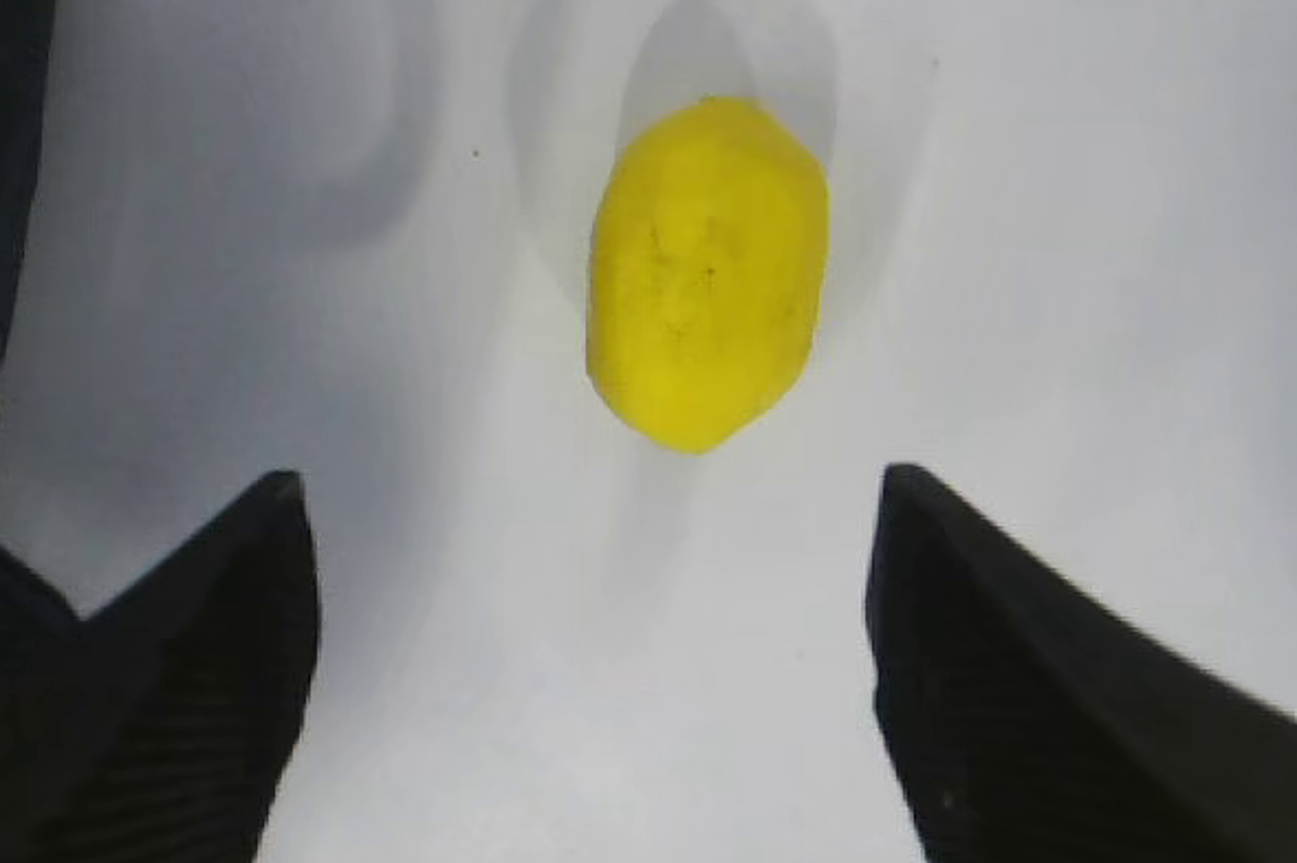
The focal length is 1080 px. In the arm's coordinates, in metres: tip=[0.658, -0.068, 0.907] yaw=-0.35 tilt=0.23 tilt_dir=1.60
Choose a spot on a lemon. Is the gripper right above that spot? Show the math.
Lemon: pixel (710, 269)
Spot straight below the gripper: (616, 360)
Error right in the image ≈ 0.017 m
Error up in the image ≈ 0.018 m
Image right, in the arm's axes = (cos(yaw), sin(yaw)) = (cos(-0.35), sin(-0.35)) = (0.939, -0.343)
Image up, in the arm's axes = (-sin(yaw), cos(yaw)) = (0.343, 0.939)
Move = error right * image right + error up * image up = 0.017 * (0.939, -0.343) + 0.018 * (0.343, 0.939) = (0.022, 0.011) m
Target = tip + move = (0.658, -0.068) + (0.022, 0.011) = (0.680, -0.057) m
Distance to move = sqrt(0.022^2 + 0.011^2) = 0.025 m
Lined up (within 0.02 m)? 0.025 >= 0.02, so no
